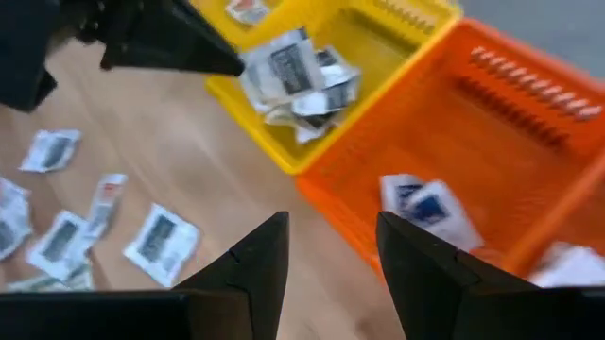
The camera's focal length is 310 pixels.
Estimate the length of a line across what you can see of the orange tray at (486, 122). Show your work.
Actual size ~ 13.8 cm
Edge pixels: (396, 82), (552, 240)
Apparent size = sqrt((552 - 396)**2 + (240 - 82)**2) = 222 px
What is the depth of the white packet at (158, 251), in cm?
25.1
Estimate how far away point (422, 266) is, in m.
0.07
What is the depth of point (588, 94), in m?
0.16
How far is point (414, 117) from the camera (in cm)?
23.3
